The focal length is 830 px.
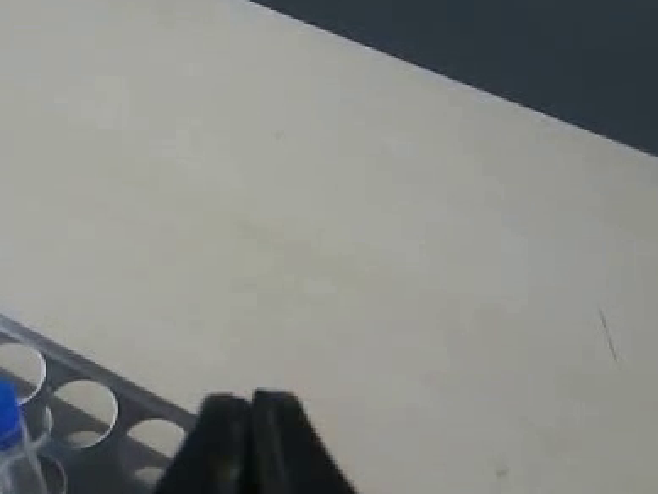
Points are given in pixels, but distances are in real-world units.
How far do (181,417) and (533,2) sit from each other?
642 millimetres

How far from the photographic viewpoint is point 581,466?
1.206ft

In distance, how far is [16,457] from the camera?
0.219 metres

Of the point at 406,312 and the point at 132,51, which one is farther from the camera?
the point at 132,51

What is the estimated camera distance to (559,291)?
42.7cm

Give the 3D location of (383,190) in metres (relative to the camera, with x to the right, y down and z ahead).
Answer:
(0.029, -0.030, 0.451)

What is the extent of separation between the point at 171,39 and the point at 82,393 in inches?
10.84

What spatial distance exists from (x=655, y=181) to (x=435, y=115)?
12.7 cm

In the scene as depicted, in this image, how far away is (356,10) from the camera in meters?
0.883

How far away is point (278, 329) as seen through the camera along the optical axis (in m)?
0.386

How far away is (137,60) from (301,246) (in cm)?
16.4

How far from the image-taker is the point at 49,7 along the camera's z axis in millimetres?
503

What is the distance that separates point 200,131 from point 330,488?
0.385 meters

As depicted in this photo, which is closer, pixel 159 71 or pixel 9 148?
pixel 9 148

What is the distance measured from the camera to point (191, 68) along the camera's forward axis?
0.489 metres

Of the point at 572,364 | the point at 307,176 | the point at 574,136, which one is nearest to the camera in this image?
the point at 572,364

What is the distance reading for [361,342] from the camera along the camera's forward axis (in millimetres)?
388

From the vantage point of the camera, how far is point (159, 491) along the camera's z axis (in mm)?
88

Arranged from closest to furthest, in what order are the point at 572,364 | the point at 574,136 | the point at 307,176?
the point at 572,364
the point at 307,176
the point at 574,136

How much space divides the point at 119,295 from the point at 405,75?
233 millimetres

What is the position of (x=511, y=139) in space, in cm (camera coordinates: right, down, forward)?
(10.5, -6.2, 49.3)

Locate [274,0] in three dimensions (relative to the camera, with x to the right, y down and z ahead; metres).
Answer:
(-0.060, -0.275, 0.925)
